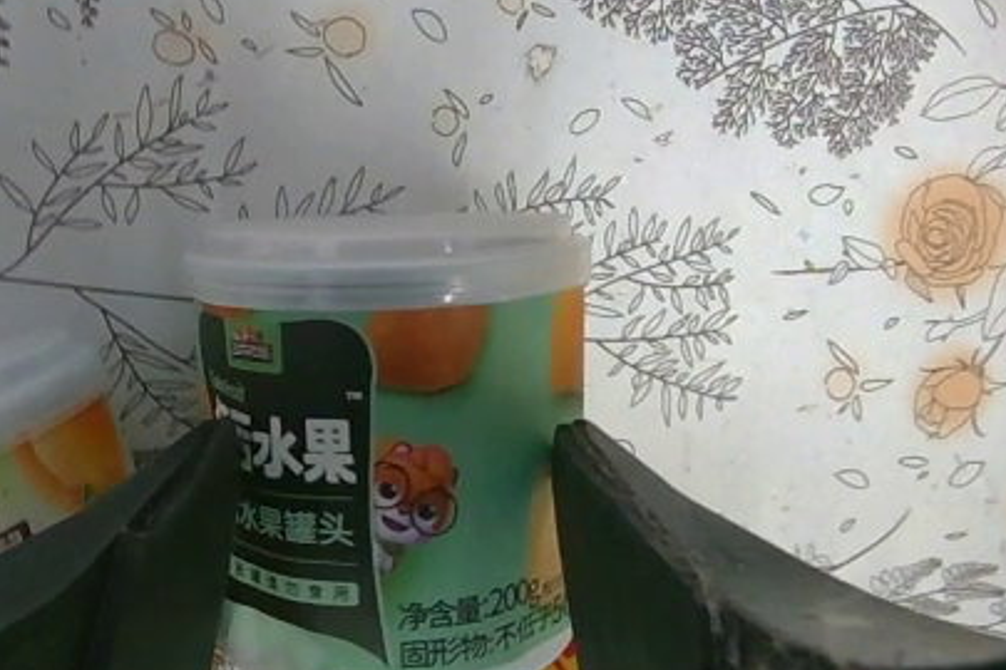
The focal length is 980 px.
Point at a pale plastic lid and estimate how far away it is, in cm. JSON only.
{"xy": [361, 261], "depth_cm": 13.0}
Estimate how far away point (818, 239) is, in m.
0.219
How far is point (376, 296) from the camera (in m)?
0.130
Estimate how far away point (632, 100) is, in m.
0.208
